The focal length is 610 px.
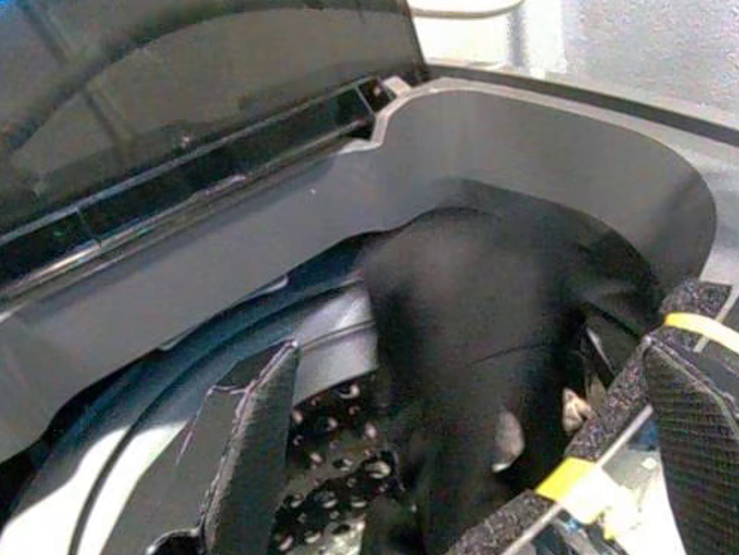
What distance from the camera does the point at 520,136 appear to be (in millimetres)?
376

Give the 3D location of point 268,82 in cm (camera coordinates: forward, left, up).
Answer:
(40.2, 6.6, 12.8)

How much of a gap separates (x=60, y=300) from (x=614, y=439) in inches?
12.13

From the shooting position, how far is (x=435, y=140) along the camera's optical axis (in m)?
0.418

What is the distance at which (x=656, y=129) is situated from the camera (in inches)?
12.01

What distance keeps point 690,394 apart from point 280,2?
14.64 inches

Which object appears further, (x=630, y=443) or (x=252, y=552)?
(x=630, y=443)

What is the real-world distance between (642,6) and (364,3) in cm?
40.3

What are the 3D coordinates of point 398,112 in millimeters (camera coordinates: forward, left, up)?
(409, -20, 111)

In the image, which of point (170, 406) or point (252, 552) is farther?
point (170, 406)

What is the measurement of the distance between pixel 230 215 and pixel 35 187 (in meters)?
0.109

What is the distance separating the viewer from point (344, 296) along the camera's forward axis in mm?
498

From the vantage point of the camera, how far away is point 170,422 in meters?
0.444

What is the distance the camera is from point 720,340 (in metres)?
0.181

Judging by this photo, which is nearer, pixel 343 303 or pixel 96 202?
pixel 96 202

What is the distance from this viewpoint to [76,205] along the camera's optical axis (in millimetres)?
355

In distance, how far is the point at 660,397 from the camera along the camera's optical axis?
0.103 metres

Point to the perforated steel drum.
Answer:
[315,496]

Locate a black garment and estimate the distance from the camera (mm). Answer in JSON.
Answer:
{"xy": [477, 361], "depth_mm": 275}
